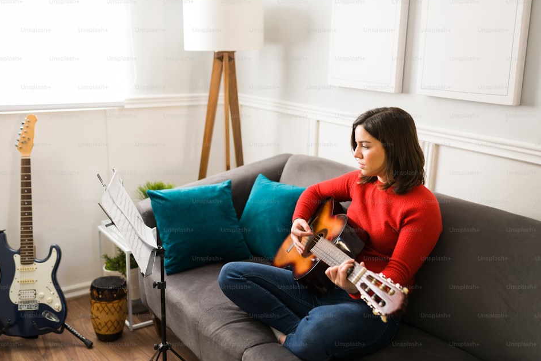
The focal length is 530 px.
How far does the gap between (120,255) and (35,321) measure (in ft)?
1.85

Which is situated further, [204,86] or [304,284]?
[204,86]

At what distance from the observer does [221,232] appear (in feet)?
7.95

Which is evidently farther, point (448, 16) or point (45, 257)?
point (45, 257)

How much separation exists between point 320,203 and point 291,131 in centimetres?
99

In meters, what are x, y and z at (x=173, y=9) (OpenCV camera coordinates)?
(-0.58, -1.02, 3.17)

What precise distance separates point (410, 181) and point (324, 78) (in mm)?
1135

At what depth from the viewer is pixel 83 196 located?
302 cm

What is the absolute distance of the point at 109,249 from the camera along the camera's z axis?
10.4ft

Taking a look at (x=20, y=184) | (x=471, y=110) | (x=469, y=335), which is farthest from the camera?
(x=20, y=184)

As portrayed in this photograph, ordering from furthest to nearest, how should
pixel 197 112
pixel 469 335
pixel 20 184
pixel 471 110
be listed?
pixel 197 112 > pixel 20 184 > pixel 471 110 > pixel 469 335

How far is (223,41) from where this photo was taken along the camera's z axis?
278cm

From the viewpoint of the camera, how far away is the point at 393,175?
1841mm

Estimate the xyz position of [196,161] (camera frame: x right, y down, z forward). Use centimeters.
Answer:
(-48, -12, 345)

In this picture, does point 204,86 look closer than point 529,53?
No

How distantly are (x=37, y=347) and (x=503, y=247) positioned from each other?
2147 mm

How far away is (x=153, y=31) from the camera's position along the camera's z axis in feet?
10.3

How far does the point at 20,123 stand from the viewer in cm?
276

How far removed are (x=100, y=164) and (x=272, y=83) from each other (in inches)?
43.9

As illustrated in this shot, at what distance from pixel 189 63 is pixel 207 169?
2.27 feet

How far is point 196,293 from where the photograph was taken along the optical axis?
2.17 metres

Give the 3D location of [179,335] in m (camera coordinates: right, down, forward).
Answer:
(-0.38, 0.65, 2.22)

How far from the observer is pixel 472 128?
2121 millimetres
